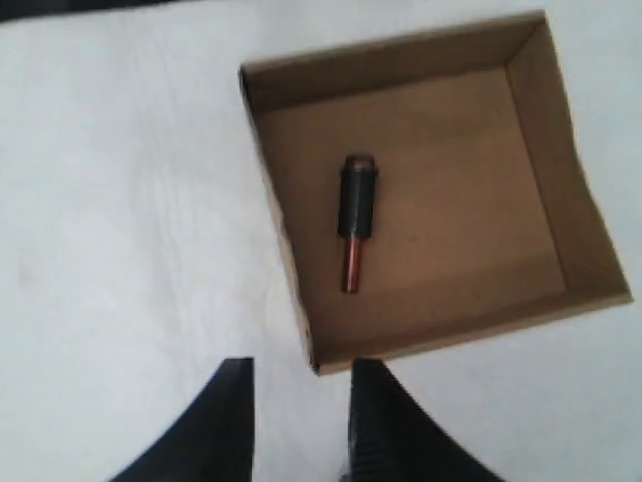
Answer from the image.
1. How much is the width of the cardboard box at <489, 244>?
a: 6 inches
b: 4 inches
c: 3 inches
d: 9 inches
a
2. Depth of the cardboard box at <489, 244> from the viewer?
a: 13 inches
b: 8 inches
a
